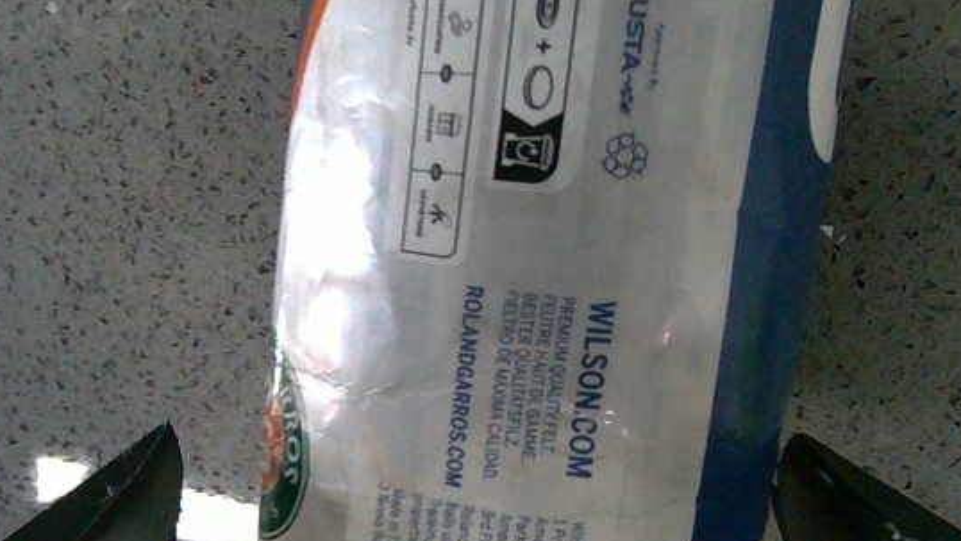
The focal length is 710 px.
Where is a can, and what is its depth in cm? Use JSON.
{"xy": [549, 284], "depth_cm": 7.5}
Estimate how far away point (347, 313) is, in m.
0.084
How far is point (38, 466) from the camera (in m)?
0.189
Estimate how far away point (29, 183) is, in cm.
18.0
